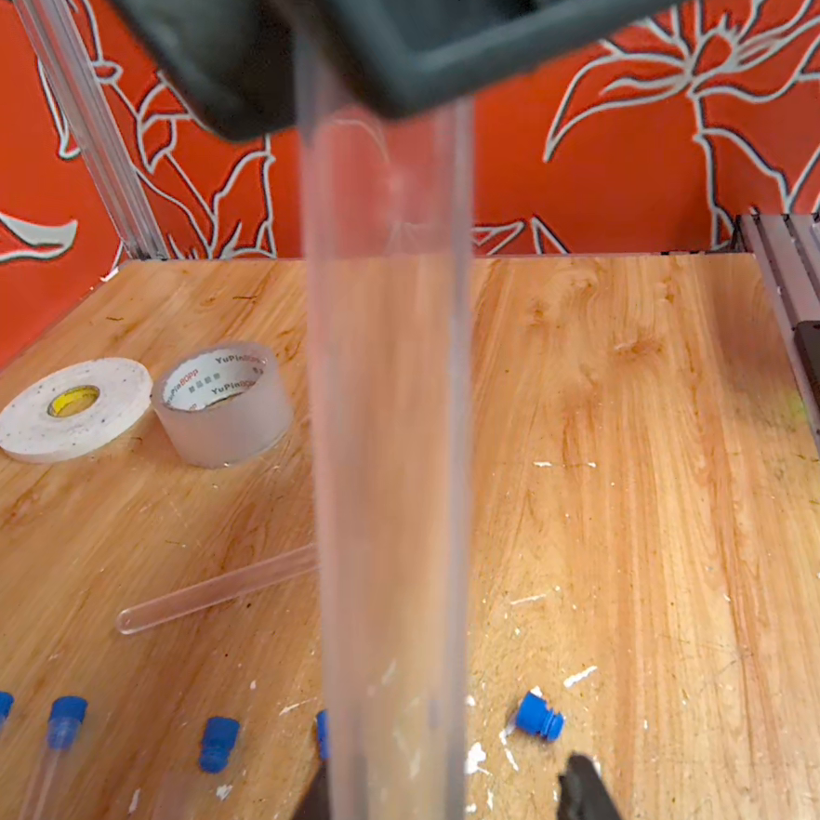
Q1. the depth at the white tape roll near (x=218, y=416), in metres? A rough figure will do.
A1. It's roughly 0.45 metres from the lens.

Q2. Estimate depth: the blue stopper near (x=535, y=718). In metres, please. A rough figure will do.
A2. Close to 0.30 metres.

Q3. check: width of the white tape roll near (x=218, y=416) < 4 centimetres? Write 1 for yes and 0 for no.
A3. 0

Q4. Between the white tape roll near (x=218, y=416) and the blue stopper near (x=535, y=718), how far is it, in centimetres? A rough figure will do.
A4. Straight line: 29 centimetres.

